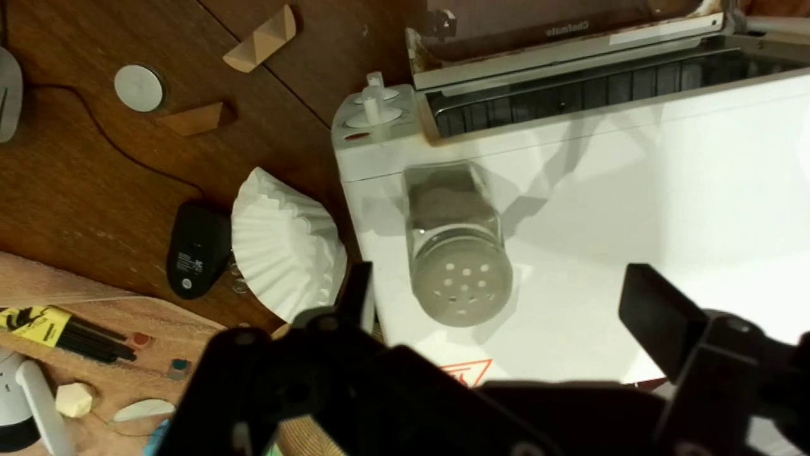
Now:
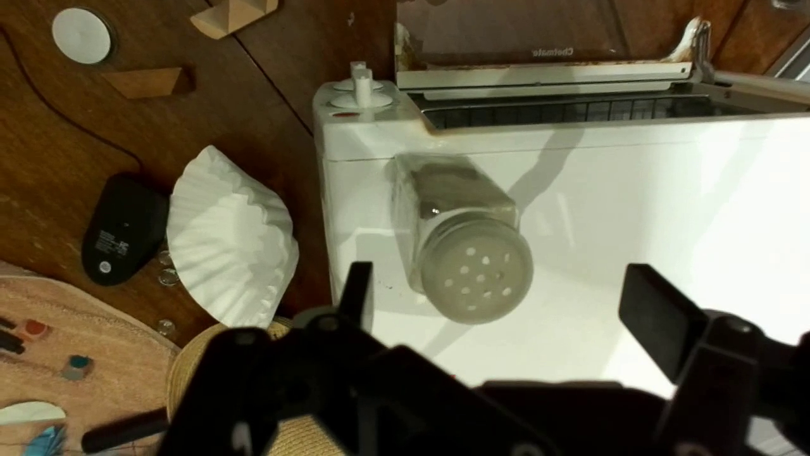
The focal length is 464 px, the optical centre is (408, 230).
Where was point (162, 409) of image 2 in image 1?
hidden
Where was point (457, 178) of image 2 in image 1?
[449, 192]
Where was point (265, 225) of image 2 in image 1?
[310, 235]
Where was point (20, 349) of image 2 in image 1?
[133, 357]
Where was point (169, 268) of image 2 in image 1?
[240, 278]
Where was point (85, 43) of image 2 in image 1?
[142, 94]
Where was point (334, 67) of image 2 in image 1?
[356, 78]
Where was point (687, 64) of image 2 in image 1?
[718, 16]
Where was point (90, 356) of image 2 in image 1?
[188, 358]
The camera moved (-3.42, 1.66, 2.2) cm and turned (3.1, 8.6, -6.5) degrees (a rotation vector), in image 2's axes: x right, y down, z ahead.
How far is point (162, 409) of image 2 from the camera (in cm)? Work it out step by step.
Same point in image 1: hidden, so can't triangulate
Depth: about 52.8 cm
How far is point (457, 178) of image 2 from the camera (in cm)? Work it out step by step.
Same point in image 1: (449, 192)
Lens distortion: small
Without the rotation = (449, 192) rotated by (-3.1, -8.6, 6.5) degrees = (382, 218)
Parallax in x = 382 - 457 = -75 px
Pixels from centre = 382 - 408 = -26 px
Depth = (focal length * move right - pixels from centre * move ahead) / parallax = (464 * (-3.42) - (-26) * 2.2) / (-75) = (-1586.88 - (-57.2)) / (-75) = -1529.68 / (-75) = 20.4 cm
